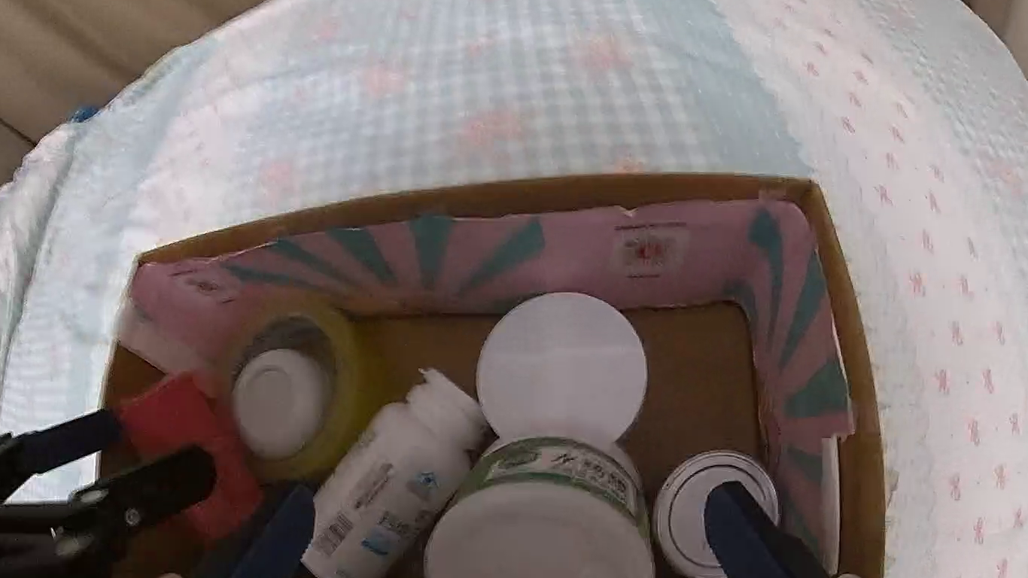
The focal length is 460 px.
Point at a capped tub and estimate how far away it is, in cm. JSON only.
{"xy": [563, 360], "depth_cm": 16.7}
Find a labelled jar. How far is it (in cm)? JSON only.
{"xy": [544, 563], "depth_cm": 11.6}
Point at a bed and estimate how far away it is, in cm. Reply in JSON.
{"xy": [582, 66], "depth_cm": 27.5}
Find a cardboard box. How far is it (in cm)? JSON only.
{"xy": [856, 367], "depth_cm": 10.8}
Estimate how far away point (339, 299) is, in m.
0.216
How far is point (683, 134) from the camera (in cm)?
24.3
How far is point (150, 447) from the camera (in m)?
0.158
